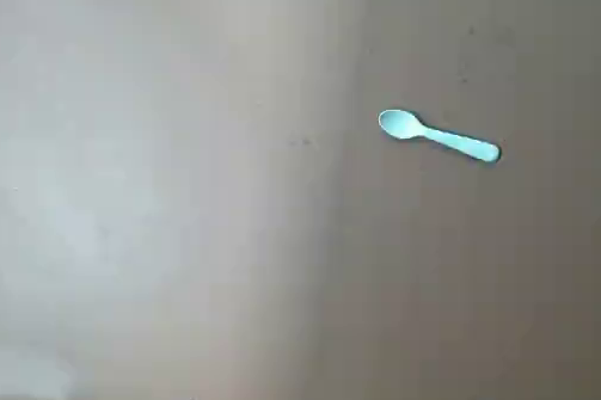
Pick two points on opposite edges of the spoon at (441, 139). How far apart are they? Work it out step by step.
True span: about 15.8 cm
Edge pixels: (379, 116), (495, 160)
Apparent span = sqrt((495 - 379)^2 + (160 - 116)^2) = 124 px
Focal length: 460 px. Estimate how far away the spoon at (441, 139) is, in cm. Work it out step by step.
Depth = focal length * true span / apparent span = 460 * 15.8 / 124 = 58.6 cm
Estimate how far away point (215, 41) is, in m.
0.565
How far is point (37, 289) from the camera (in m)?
0.643
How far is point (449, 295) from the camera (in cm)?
63.0
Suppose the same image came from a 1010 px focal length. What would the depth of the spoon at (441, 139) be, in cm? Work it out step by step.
Depth = focal length * true span / apparent span = 1010 * 15.8 / 124 = 128.7 cm
